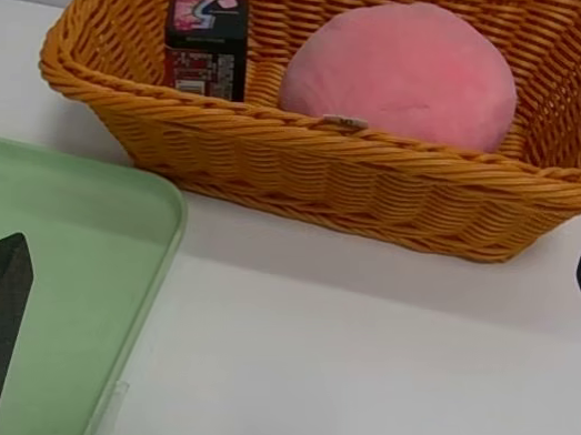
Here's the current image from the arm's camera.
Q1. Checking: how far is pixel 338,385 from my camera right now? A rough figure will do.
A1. Around 0.33 meters.

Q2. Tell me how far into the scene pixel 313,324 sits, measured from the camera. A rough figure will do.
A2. Around 0.36 meters.

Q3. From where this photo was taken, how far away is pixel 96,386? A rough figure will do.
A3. Around 0.31 meters.

